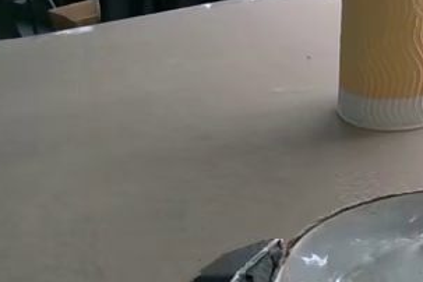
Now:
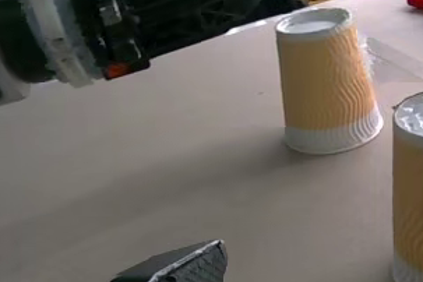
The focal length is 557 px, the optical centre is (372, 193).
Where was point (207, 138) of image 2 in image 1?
[240, 103]
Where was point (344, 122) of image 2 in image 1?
[416, 92]
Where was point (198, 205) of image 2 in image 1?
[227, 179]
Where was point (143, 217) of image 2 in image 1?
[155, 187]
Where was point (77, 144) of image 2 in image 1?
[84, 100]
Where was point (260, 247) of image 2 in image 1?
hidden
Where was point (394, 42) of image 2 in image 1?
out of view
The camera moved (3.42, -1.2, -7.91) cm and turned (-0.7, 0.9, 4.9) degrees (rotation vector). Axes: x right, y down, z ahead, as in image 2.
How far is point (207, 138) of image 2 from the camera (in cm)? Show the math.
Match in image 1: (240, 103)
Lens distortion: small
Without the rotation = (240, 103) rotated by (0.7, -0.9, -4.9) degrees = (223, 108)
Shift in y = 108 - 138 = -30 px
Pixels from centre = 108 - 193 = -85 px
Depth = (focal length × move down - pixels from centre × move ahead) / shift = (557 × (-1.2) - (-85) × (-7.91)) / (-30) = (-668.4 - 672.35) / (-30) = -1340.75 / (-30) = 44.7 cm
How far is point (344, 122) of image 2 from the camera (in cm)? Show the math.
Match in image 1: (416, 92)
Lens distortion: small
Without the rotation = (416, 92) rotated by (0.7, -0.9, -4.9) degrees = (398, 82)
Shift in x = 398 - 344 = 54 px
Pixels from centre = 398 - 372 = 26 px
Depth = (focal length × move right - pixels from centre × move ahead) / shift = (557 × 3.42 - 26 × (-7.91)) / 54 = (1904.94 - (-205.66)) / 54 = 2110.6 / 54 = 39.1 cm
